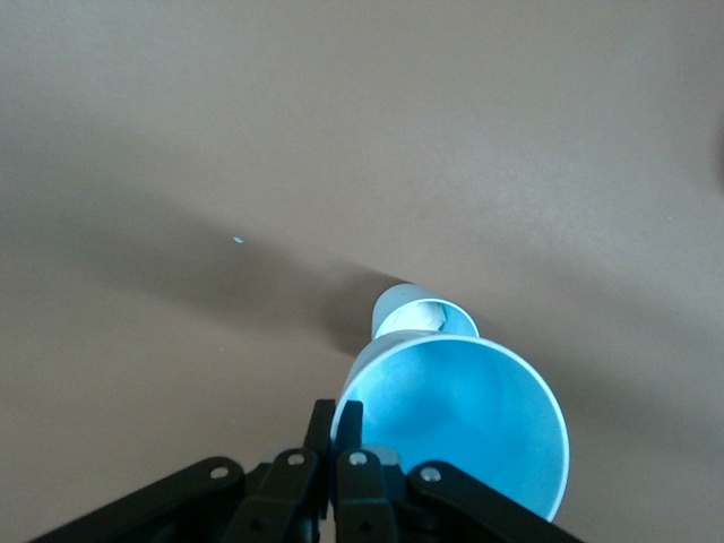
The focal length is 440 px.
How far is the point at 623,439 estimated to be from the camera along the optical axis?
438 mm

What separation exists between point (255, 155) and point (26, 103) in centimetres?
16.5

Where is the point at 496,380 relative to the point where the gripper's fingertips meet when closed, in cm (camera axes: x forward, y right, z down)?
(1.7, 6.4, -1.9)

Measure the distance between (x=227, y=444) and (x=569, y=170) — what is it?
38.3cm

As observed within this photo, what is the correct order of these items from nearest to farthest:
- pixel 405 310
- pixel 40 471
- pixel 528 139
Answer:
pixel 405 310 → pixel 528 139 → pixel 40 471

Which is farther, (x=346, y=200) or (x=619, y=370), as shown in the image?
(x=619, y=370)

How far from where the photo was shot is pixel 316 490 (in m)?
0.117

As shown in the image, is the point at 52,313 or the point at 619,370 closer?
the point at 52,313

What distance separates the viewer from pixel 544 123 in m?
0.355

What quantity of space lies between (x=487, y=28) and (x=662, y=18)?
0.467ft

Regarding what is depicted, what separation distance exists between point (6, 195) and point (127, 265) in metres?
0.099

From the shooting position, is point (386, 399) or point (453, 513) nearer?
point (453, 513)

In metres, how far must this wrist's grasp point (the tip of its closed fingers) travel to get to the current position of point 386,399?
0.055

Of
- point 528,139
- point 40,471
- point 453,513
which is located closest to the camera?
point 453,513

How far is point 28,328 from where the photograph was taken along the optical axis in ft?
1.161

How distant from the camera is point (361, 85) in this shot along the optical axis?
335 mm

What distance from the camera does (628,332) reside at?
409 millimetres

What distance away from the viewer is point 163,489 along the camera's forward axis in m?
0.103

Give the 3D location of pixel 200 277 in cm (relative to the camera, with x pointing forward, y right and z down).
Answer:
(35.8, -13.5, 0.1)

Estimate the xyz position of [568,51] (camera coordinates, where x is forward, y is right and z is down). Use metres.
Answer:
(0.343, 0.160, -0.178)

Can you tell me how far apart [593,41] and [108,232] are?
411 mm

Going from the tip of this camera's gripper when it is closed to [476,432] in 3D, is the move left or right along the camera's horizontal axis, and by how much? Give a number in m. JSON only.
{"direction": "right", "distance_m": 0.059}

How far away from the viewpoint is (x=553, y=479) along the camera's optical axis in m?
0.144

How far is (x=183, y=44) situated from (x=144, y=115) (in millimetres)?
60

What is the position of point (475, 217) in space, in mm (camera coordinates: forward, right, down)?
(368, 92, -49)

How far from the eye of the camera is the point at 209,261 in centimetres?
35.5

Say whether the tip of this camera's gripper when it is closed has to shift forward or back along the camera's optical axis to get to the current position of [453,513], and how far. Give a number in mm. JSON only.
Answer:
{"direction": "back", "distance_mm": 66}
